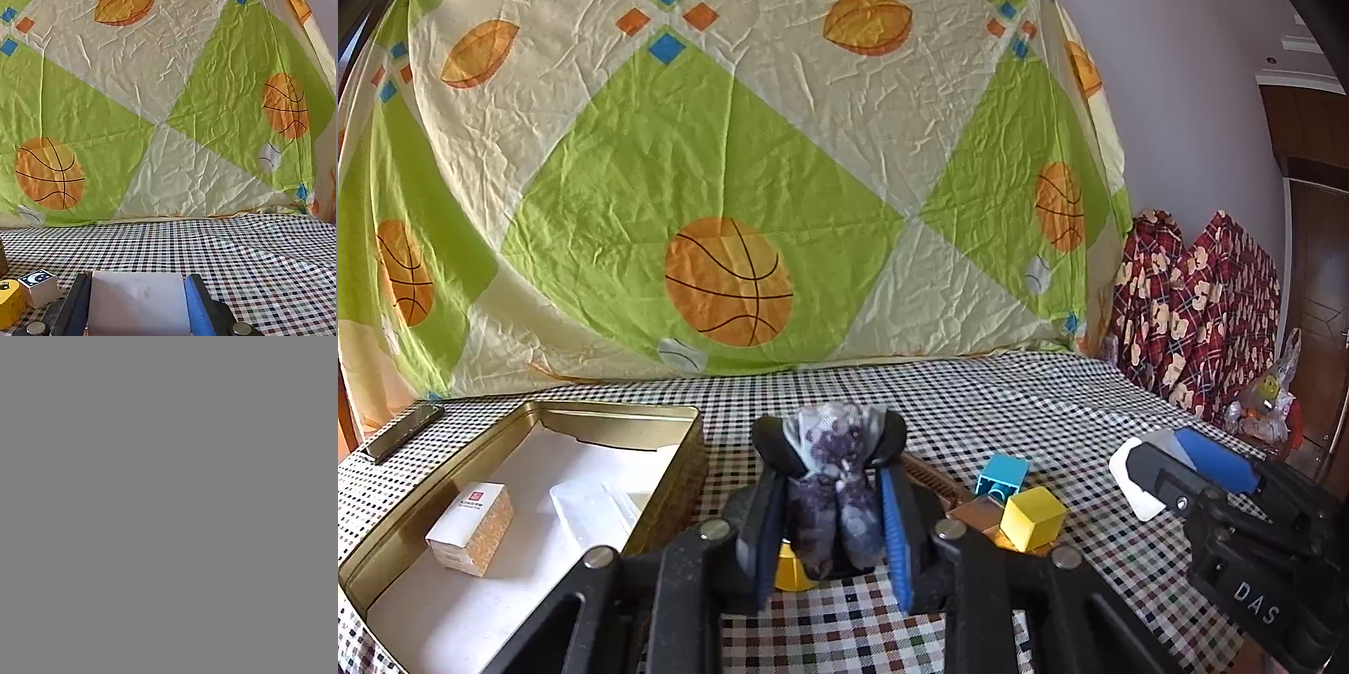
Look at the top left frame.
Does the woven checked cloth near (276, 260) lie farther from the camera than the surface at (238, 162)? no
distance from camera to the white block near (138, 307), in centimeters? Its depth is about 9.7 cm.
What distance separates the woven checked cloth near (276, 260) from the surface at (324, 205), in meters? I get 0.345 m.
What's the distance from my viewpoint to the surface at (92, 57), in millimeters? Its depth is about 472 mm.
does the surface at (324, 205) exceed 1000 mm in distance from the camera no
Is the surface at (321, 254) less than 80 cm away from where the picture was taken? yes
